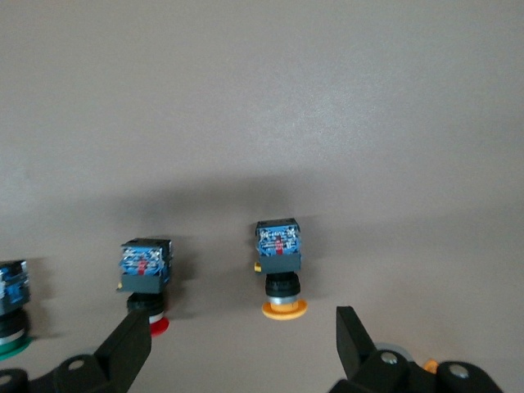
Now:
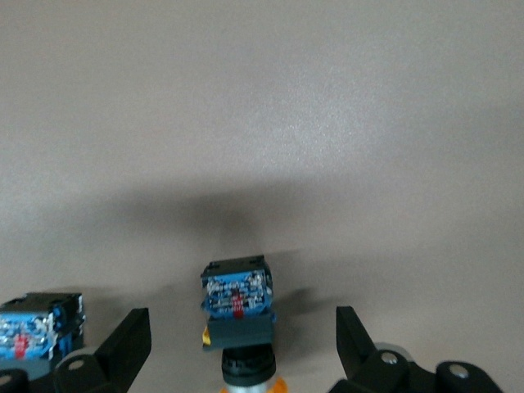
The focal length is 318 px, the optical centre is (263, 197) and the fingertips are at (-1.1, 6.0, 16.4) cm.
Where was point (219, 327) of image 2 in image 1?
[266, 260]
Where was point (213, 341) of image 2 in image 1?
[262, 269]
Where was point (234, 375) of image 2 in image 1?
[275, 290]
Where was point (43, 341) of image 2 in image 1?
[155, 265]
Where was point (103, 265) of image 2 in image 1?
[185, 222]
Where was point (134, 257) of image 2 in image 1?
[206, 217]
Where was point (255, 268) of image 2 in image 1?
[291, 223]
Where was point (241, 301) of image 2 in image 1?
[281, 244]
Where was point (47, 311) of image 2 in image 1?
[157, 247]
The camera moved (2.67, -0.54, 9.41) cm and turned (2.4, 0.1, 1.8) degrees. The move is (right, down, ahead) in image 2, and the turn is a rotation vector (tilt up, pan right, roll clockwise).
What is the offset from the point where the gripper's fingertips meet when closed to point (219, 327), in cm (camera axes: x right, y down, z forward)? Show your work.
In image 1: (266, 260)
Lens distortion: small
With the camera's turn undone = (266, 260) rotated by (-2.4, -0.1, -1.8) degrees = (268, 274)
Shift in y = 274 − 327 = -53 px
Pixels from centre = 274 − 197 = 77 px
Depth = (focal length × move down − pixels from centre × move ahead) ÷ shift = (318 × (-0.54) − 77 × 9.41) ÷ (-53) = (-171.72 − 724.57) ÷ (-53) = -896.29 ÷ (-53) = 16.9 cm
Right of the camera = (x − centre x) × depth ÷ focal length = (219 − 263) × 16.9 ÷ 318 = -2.3 cm
Down from the camera = (y − centre y) × depth ÷ focal length = (327 − 197) × 16.9 ÷ 318 = 6.9 cm
From the fingertips = (right, down, depth) − fingertips = (-2.3, 6.9, 16.9) − (-1.1, 6.0, 16.4) = (-1.2, 0.9, 0.5) cm
Between the fingers? yes
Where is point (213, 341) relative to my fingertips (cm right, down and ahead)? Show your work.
In image 1: (262, 269)
Lens distortion: small
With the camera's turn undone = (262, 269) rotated by (-2.4, -0.1, -1.8) degrees = (264, 283)
Shift in y = 283 − 341 = -58 px
Pixels from centre = 283 − 197 = 86 px
Depth = (focal length × move down − pixels from centre × move ahead) ÷ shift = (318 × (-0.54) − 86 × 9.41) ÷ (-58) = (-171.72 − 809.26) ÷ (-58) = -980.98 ÷ (-58) = 16.9 cm
Right of the camera = (x − centre x) × depth ÷ focal length = (213 − 263) × 16.9 ÷ 318 = -2.7 cm
Down from the camera = (y − centre y) × depth ÷ focal length = (341 − 197) × 16.9 ÷ 318 = 7.7 cm
From the fingertips = (right, down, depth) − fingertips = (-2.7, 7.7, 16.9) − (-1.1, 6.0, 16.4) = (-1.6, 1.7, 0.5) cm
Between the fingers? maybe
